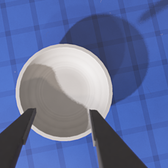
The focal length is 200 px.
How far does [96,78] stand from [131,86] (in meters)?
0.037

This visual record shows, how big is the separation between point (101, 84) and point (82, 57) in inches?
1.22

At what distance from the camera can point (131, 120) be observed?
7.71 inches

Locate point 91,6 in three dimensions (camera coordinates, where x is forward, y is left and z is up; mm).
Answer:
(197, -8, 79)

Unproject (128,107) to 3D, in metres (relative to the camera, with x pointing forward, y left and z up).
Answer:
(0.196, -0.043, -0.023)

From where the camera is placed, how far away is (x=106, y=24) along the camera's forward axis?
0.647ft

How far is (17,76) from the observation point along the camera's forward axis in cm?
19.3

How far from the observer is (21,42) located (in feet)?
0.635

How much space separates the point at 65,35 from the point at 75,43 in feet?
0.042

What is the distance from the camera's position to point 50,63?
18.6cm

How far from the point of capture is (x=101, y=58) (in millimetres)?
196

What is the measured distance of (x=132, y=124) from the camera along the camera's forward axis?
0.196 meters

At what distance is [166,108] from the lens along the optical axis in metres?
0.197
